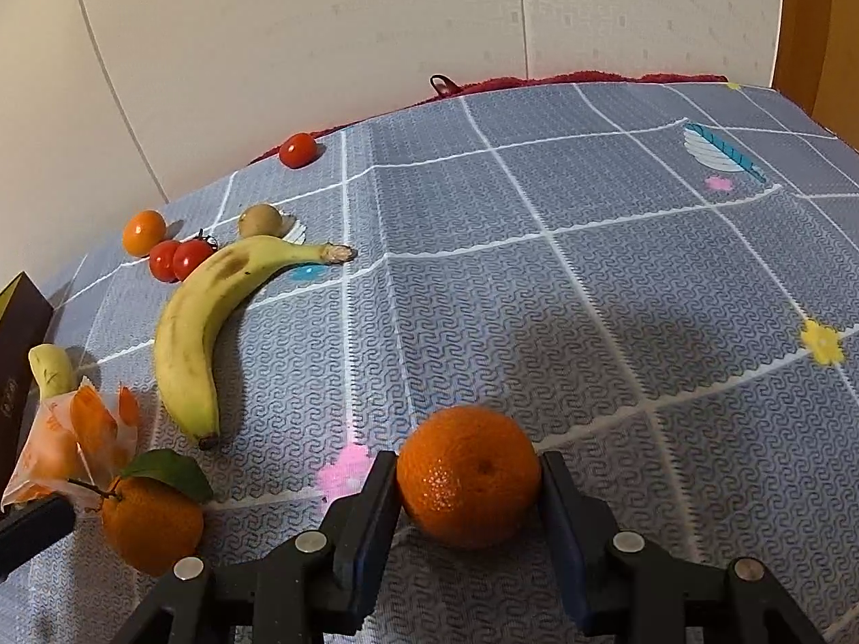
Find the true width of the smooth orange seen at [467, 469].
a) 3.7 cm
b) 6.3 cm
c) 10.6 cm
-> a
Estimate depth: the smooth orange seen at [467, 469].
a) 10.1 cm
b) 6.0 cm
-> a
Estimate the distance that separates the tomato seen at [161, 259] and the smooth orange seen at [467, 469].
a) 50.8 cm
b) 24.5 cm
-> b
